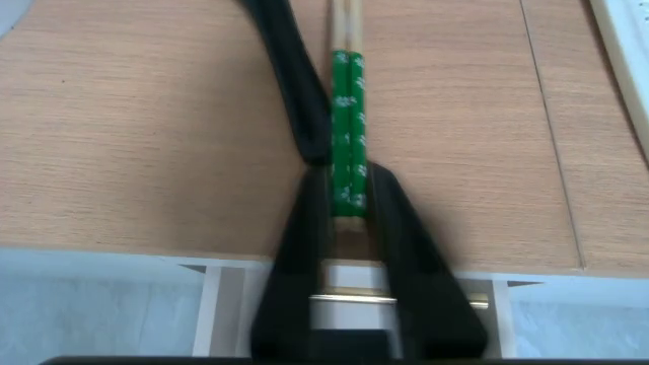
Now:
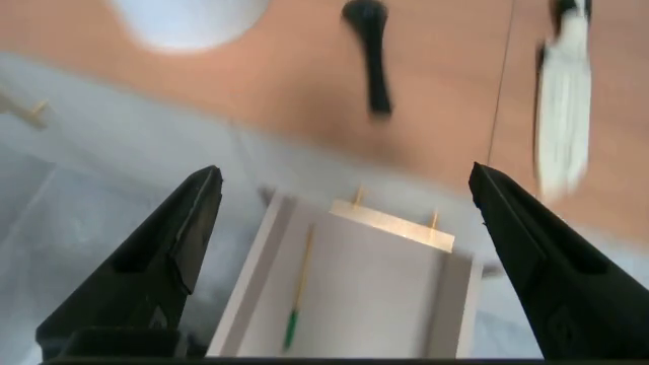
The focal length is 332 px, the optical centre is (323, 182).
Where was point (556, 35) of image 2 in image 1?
out of view
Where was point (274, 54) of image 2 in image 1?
[102, 75]
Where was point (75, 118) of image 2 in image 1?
out of view
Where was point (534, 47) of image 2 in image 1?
out of view
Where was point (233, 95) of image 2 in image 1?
[26, 176]
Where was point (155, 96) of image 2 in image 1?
out of view
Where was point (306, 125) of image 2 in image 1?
[186, 199]
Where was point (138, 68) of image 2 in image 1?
out of view
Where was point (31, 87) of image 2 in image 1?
out of view
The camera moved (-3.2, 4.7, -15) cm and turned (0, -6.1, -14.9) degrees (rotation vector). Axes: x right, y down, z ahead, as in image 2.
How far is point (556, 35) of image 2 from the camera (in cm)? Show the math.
Match in image 1: out of view, so can't triangulate
Estimated depth: about 36.9 cm
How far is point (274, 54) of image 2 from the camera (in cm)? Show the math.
Match in image 1: (102, 75)
Lens distortion: small
Corrected for the turn = (102, 75) rotated by (0, 6.1, 14.9) degrees = (181, 35)
Disparity in x = 181 - 274 = -93 px
Pixels from centre = 181 - 323 = -142 px
Depth = (focal length * move right - pixels from centre * move ahead) / disparity = (332 * (-3.2) - (-142) * (-15)) / (-93) = (-1062.4 - 2130) / (-93) = -3192.4 / (-93) = 34.3 cm
